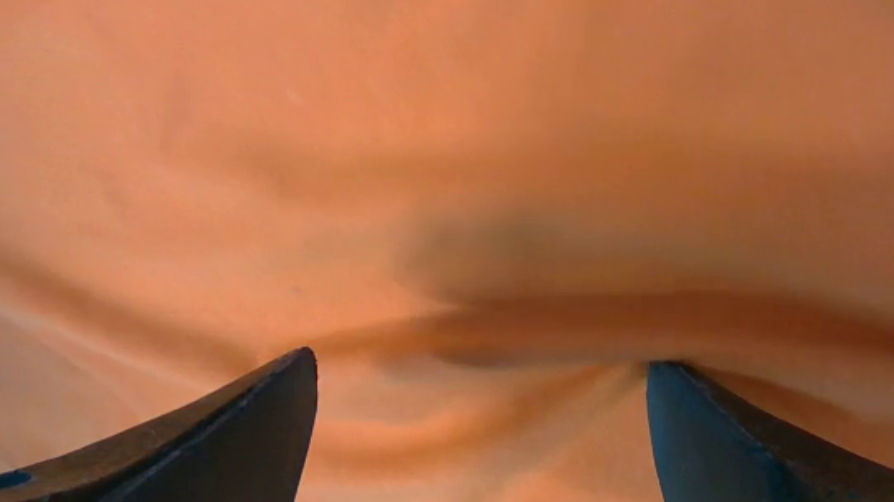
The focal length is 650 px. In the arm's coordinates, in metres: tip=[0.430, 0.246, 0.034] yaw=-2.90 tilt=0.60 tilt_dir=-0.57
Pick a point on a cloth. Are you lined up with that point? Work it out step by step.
Cloth: pixel (501, 147)
Where the gripper would land if lowered straight down: (508, 333)
Error right in the image ≈ -0.003 m
Error up in the image ≈ 0.047 m
Image right, in the arm's axes = (cos(yaw), sin(yaw)) = (cos(-2.90), sin(-2.90)) = (-0.971, -0.239)
Image up, in the arm's axes = (-sin(yaw), cos(yaw)) = (0.239, -0.971)
Move = error right · image right + error up · image up = -0.003 · (-0.971, -0.239) + 0.047 · (0.239, -0.971) = (0.014, -0.045) m
New position = tip + move = (0.430, 0.246) + (0.014, -0.045) = (0.444, 0.201) m
Length of the move = √(0.014² + (-0.045)²) = 0.047 m
Lined up (within 0.02 m)? 0.047 ≥ 0.02, so no
